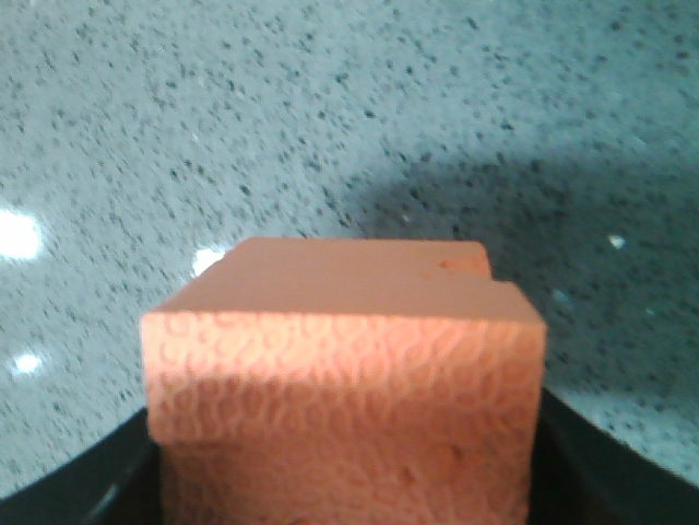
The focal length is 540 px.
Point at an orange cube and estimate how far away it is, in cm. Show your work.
Position in the image: (347, 382)
Opposite edges: (145, 381), (541, 381)
Apparent size = 541 - 145 = 396 px
Real size ~ 5.8 cm
Depth = focal length * real size / apparent size = 540 * 5.8 / 396 = 7.9 cm
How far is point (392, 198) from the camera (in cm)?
16.9
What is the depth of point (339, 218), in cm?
17.5
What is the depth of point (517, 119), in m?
0.157
